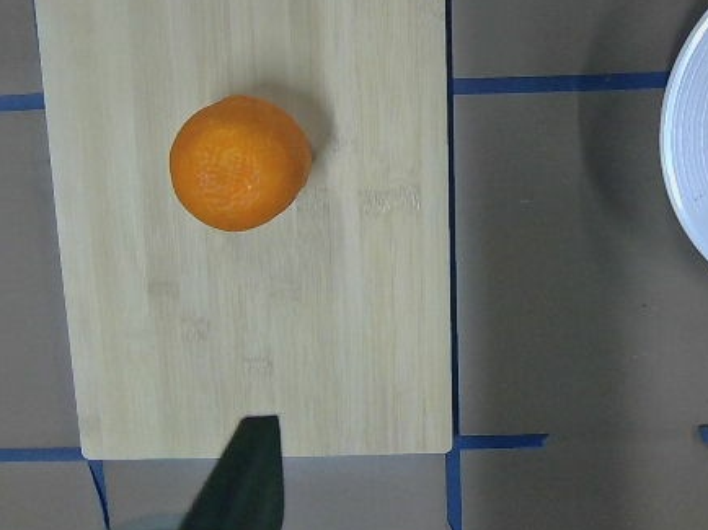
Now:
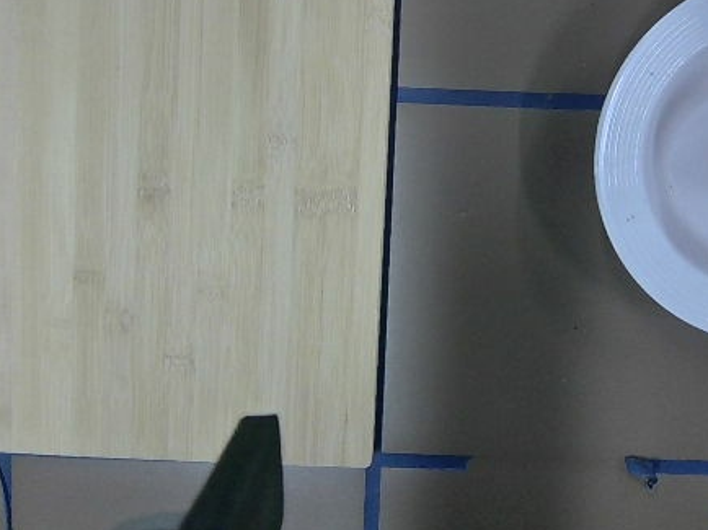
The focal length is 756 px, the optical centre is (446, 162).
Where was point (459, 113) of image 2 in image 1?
[516, 101]
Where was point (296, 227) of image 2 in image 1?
[362, 227]
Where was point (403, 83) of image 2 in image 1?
[458, 75]
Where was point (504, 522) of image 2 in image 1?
[583, 495]
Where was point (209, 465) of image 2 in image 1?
[293, 458]
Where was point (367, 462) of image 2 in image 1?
[447, 447]
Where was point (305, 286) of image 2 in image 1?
[375, 283]
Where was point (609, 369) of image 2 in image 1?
[679, 343]
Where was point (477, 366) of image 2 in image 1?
[548, 348]
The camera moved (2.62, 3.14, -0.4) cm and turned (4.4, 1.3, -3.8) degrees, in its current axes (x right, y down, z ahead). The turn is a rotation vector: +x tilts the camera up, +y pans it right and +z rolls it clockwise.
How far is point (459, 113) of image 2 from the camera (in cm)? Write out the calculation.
Match in image 1: (516, 101)
Lens distortion: small
Corrected for the turn = (516, 101) rotated by (-4.4, -1.3, 3.8) degrees = (501, 163)
Shift in y = 163 - 113 = 50 px
Pixels from centre = 163 - 162 = 1 px
Depth = (focal length * move down - pixels from centre * move ahead) / shift = (756 * 3.14 - 1 * (-0.4)) / 50 = (2373.84 - (-0.4)) / 50 = 2374.24 / 50 = 47.5 cm
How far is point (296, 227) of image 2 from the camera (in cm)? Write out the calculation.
Match in image 1: (362, 227)
Lens distortion: small
Corrected for the turn = (362, 227) rotated by (-4.4, -1.3, 3.8) degrees = (338, 280)
Shift in y = 280 - 227 = 53 px
Pixels from centre = 280 - 162 = 118 px
Depth = (focal length * move down - pixels from centre * move ahead) / shift = (756 * 3.14 - 118 * (-0.4)) / 53 = (2373.84 - (-47.2)) / 53 = 2421.04 / 53 = 45.7 cm
